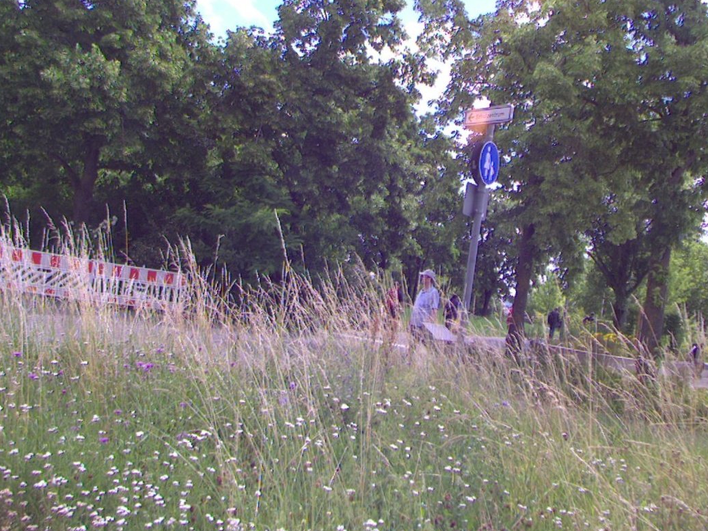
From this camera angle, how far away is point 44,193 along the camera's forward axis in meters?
21.5

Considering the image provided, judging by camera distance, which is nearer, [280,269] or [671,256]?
[671,256]

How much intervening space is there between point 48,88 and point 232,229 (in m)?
5.90

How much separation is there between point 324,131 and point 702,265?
214ft

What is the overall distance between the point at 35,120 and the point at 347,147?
7999 mm

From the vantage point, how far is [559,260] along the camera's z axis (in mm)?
18594

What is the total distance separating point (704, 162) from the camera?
12.5 metres

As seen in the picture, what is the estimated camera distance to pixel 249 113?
1815 cm

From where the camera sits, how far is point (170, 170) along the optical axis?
1730 centimetres

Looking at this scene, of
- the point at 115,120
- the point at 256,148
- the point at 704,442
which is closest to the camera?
the point at 704,442

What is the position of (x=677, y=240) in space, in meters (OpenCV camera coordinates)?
(5.74, -0.43, 11.75)

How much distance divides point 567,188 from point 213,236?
38.4ft

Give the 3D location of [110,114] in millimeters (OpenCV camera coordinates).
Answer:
(-5566, -3317, 15752)

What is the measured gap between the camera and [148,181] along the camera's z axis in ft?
65.2

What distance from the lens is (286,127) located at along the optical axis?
18.1 meters

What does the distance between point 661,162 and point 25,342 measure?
9.86 metres

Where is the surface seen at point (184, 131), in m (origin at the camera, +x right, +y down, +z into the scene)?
(-4.26, -3.24, 17.28)

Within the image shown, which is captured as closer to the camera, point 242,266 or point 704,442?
point 704,442

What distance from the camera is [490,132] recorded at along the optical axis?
6670mm

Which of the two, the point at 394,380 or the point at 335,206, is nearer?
the point at 394,380

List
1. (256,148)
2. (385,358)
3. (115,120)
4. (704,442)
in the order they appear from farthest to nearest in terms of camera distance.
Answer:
1. (256,148)
2. (115,120)
3. (385,358)
4. (704,442)

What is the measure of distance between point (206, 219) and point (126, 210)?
414cm

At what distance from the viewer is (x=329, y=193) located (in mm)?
18517
